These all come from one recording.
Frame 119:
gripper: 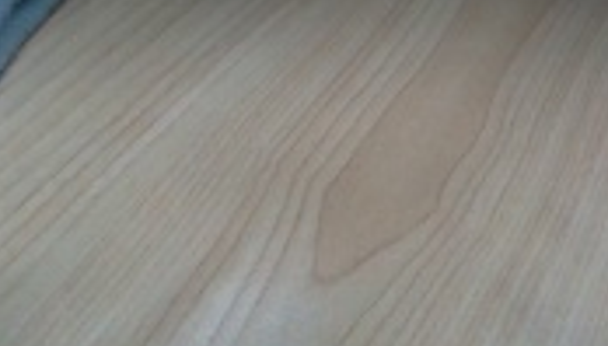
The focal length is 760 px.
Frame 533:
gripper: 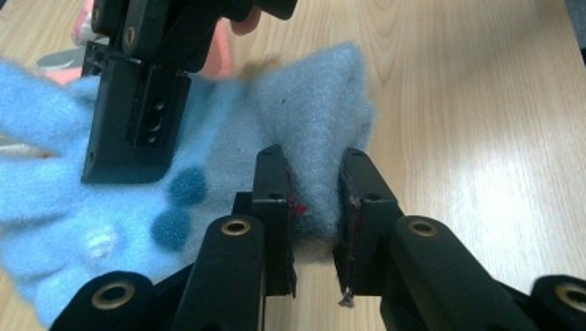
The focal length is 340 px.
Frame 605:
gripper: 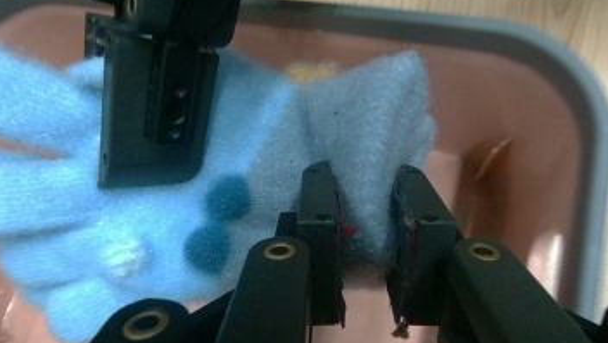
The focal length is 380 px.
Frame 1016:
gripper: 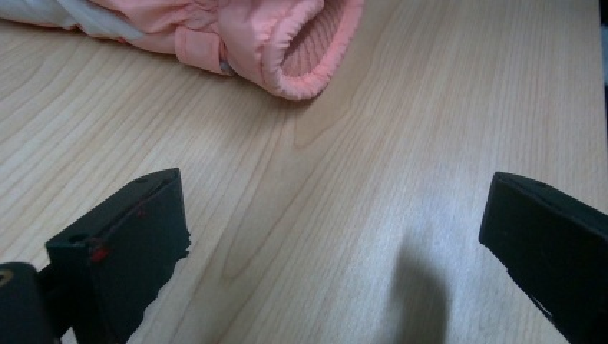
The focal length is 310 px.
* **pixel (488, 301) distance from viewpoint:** 4.0 inches
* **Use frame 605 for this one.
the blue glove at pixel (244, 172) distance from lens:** 4.7 inches
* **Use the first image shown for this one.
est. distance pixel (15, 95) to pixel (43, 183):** 1.2 inches
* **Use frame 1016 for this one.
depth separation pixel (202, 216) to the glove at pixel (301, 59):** 1.5 inches
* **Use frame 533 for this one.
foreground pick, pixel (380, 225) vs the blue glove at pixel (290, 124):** Pixel (380, 225)
